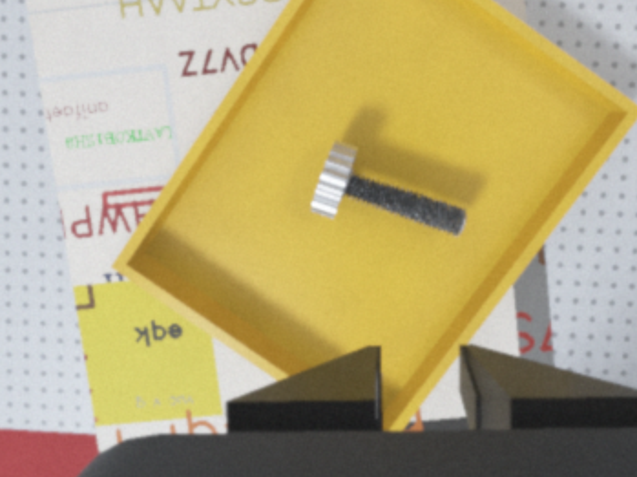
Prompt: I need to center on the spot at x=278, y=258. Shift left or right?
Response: left

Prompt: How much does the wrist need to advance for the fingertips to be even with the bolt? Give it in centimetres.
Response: 15.1 cm

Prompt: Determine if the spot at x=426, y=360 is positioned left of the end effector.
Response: no

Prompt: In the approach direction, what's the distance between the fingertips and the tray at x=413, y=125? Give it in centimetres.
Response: 17.6 cm

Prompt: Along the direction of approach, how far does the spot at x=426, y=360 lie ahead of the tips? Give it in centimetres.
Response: 17.0 cm

